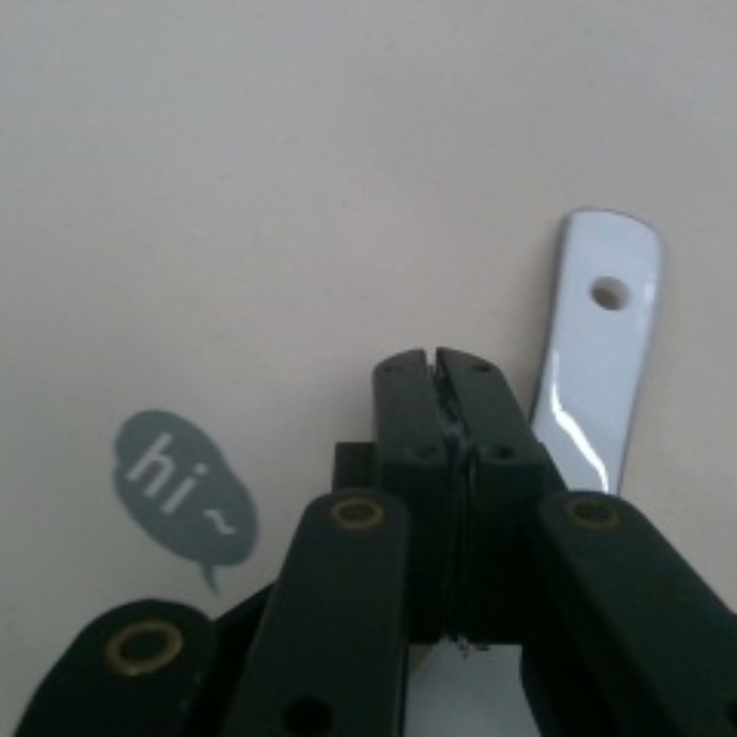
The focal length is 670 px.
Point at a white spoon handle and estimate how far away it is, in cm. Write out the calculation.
Pixel: (600, 339)
Edge pixels: (549, 343), (646, 357)
Size in pixels = sqrt((646 - 549)**2 + (357 - 343)**2) = 98 px
Physical size ~ 1.7 cm
Distance from the camera = focal length * physical size / size in pixels = 670 * 1.7 / 98 = 11.6 cm
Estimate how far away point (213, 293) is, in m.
0.126
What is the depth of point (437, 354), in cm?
11.8
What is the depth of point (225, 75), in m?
0.140
